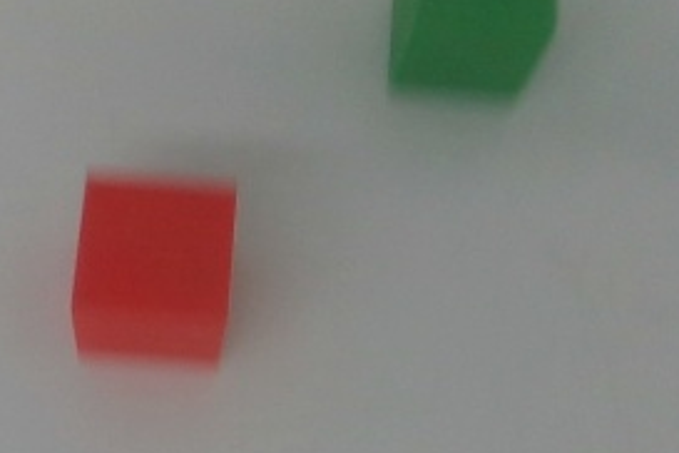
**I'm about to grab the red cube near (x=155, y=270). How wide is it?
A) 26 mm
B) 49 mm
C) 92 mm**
B

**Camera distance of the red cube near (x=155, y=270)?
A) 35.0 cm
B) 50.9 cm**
A

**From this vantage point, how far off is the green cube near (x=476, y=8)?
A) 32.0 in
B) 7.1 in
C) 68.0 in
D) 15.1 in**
D

